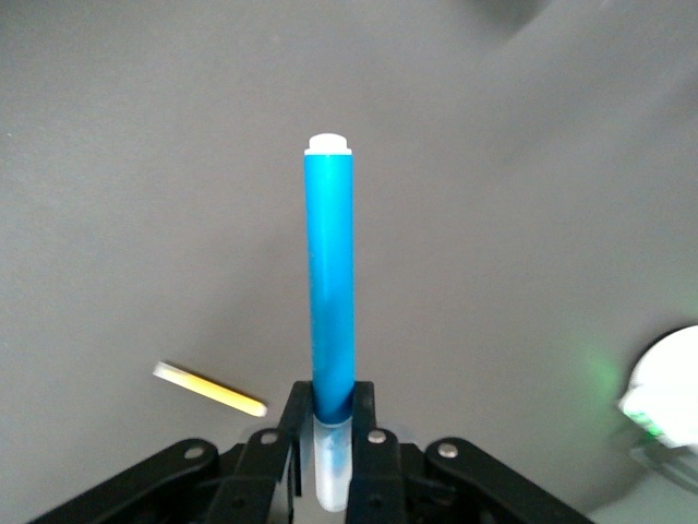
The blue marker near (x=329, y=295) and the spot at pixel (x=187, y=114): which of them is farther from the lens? the spot at pixel (x=187, y=114)
